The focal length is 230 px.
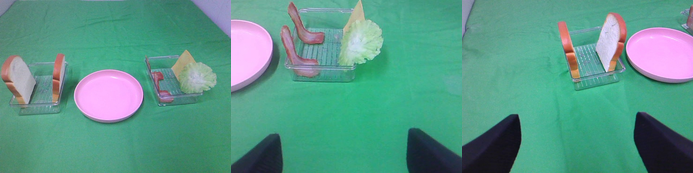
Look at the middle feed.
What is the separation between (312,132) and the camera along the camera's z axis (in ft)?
1.270

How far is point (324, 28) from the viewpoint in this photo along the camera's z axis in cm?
56.7

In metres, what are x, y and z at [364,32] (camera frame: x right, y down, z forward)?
(0.035, -0.106, 0.459)

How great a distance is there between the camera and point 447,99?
43.7cm

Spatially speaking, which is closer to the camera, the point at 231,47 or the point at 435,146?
the point at 435,146

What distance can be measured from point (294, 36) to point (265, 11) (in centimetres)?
15.6

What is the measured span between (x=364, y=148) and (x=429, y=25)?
36.9 cm

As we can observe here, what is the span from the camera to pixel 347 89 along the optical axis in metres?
0.446

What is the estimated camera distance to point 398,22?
587 millimetres

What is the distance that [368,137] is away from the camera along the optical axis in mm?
383

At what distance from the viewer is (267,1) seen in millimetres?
639

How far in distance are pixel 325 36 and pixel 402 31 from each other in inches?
7.26

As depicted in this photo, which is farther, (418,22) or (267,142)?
(418,22)

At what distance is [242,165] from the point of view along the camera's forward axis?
85mm

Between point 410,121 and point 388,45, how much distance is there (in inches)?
7.85

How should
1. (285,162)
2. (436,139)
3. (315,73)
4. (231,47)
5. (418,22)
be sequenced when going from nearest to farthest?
(285,162), (436,139), (315,73), (231,47), (418,22)

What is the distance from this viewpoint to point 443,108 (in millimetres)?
424

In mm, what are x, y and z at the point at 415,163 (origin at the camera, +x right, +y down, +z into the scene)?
(32, 36, 110)

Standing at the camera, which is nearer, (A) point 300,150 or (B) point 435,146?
(B) point 435,146

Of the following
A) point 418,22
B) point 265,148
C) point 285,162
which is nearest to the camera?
point 265,148

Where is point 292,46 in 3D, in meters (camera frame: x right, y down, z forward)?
(-0.104, -0.076, 0.444)

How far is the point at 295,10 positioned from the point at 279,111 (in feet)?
0.731

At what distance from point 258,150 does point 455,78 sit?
45.4 centimetres
